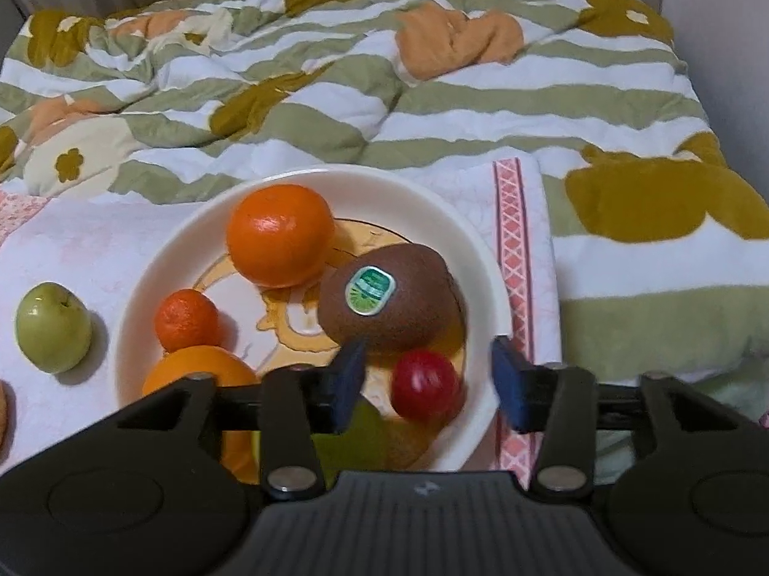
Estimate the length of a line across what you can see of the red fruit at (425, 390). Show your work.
True size ≈ 3.0 cm
Opposite edges: (410, 422), (443, 355)
Size in pixels = sqrt((443 - 410)^2 + (422 - 355)^2) = 75 px
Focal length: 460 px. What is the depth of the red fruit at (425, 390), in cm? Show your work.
Depth = focal length * true size / size in pixels = 460 * 3.0 / 75 = 18.4 cm
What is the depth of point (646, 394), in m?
0.081
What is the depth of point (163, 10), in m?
1.008
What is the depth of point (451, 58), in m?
0.700
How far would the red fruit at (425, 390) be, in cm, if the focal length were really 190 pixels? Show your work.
Depth = focal length * true size / size in pixels = 190 * 3.0 / 75 = 7.6 cm
